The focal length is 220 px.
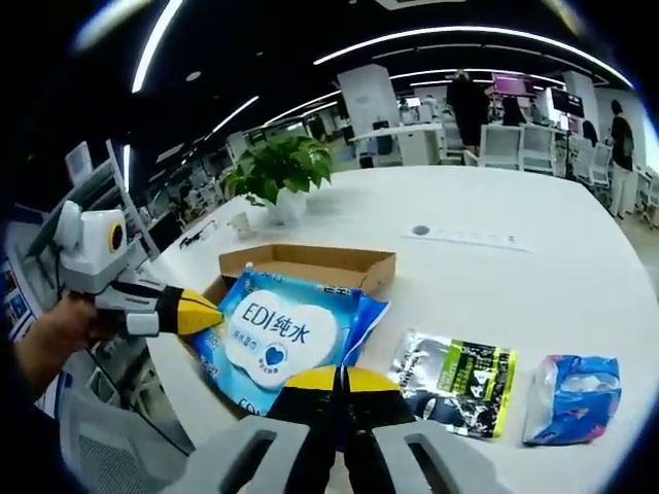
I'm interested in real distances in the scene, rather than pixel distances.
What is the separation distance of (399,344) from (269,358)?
0.193 m

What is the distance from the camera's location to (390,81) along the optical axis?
4120 mm

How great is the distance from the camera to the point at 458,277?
32.9cm

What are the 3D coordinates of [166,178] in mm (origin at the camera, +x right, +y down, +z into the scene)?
(-4780, -2355, 4248)

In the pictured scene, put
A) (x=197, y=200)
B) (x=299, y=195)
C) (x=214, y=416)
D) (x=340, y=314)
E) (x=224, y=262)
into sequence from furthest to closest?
(x=197, y=200)
(x=299, y=195)
(x=224, y=262)
(x=214, y=416)
(x=340, y=314)

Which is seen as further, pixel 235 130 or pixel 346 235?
pixel 235 130

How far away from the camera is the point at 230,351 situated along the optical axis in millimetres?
150

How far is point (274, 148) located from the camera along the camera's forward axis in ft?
1.830

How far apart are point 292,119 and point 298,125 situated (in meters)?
0.231

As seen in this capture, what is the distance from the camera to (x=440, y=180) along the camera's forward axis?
0.691 m

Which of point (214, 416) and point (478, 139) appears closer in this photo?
point (214, 416)

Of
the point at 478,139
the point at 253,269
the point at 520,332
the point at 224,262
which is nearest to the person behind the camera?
the point at 520,332

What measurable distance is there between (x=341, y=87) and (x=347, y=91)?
19.4cm

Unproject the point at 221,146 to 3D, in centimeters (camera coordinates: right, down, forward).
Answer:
(-343.1, -341.8, 500.5)

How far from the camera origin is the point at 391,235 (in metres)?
0.489

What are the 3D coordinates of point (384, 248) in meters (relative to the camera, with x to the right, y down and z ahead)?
(0.095, -0.032, 0.455)

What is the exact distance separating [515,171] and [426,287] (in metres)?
0.782

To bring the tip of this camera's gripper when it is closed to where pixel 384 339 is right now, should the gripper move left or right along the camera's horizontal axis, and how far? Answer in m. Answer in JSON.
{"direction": "right", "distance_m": 0.051}

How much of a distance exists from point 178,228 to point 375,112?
16.354 ft

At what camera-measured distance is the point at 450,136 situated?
223.5cm

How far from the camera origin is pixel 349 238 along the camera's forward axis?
530 millimetres

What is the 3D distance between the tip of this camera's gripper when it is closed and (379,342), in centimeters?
17.1

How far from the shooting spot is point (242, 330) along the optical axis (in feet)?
0.525

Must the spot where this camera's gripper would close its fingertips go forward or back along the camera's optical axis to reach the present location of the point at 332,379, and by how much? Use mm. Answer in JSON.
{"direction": "back", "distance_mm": 39}

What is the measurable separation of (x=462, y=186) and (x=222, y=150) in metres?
6.627

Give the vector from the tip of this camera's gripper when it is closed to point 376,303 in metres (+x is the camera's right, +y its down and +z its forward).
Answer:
(0.012, -0.031, 0.006)

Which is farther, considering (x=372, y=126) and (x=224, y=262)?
(x=372, y=126)
